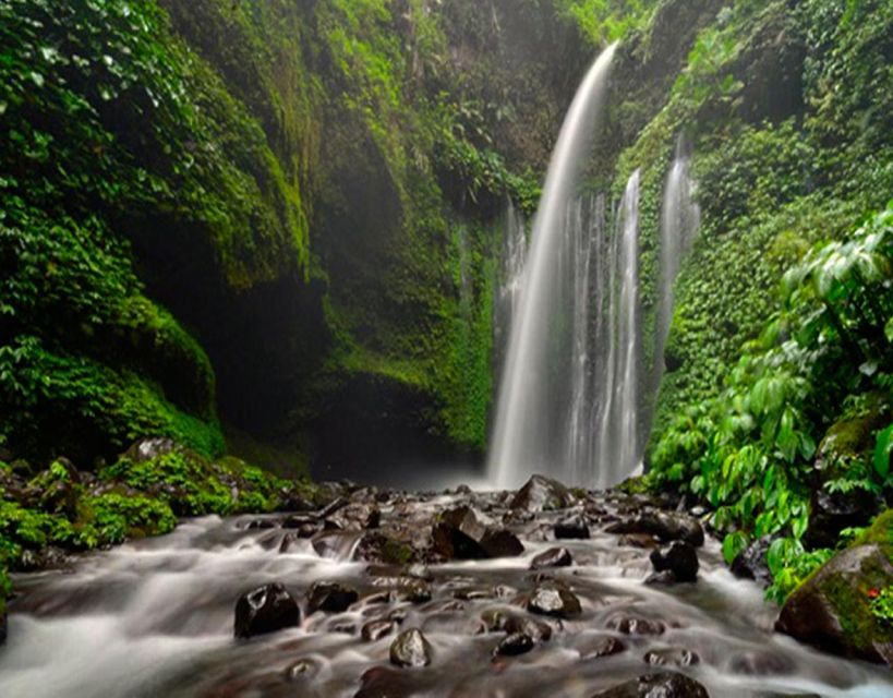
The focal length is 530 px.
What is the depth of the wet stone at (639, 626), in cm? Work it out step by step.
Endpoints: (607, 622), (665, 628)
Physical span: about 35.8 cm
Span in pixels = sqrt((665 - 607)^2 + (628 - 622)^2) = 58 px
Depth = focal length * physical span / span in pixels = 530 * 35.8 / 58 = 327.1 cm
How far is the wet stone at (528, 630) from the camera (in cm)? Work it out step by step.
Endpoints: (506, 622), (552, 634)
Physical span: about 28.0 cm
Span in pixels = sqrt((552 - 506)^2 + (634 - 622)^2) = 48 px
Depth = focal length * physical span / span in pixels = 530 * 28.0 / 48 = 309.2 cm
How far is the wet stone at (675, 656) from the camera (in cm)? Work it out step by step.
Endpoints: (643, 655), (699, 659)
Physical span: about 30.5 cm
Span in pixels = sqrt((699 - 643)^2 + (659 - 655)^2) = 56 px
Depth = focal length * physical span / span in pixels = 530 * 30.5 / 56 = 288.7 cm
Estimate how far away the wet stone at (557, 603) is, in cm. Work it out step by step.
Endpoints: (527, 597), (581, 607)
Physical span: about 35.7 cm
Span in pixels = sqrt((581 - 527)^2 + (607 - 597)^2) = 55 px
Depth = focal length * physical span / span in pixels = 530 * 35.7 / 55 = 344.0 cm
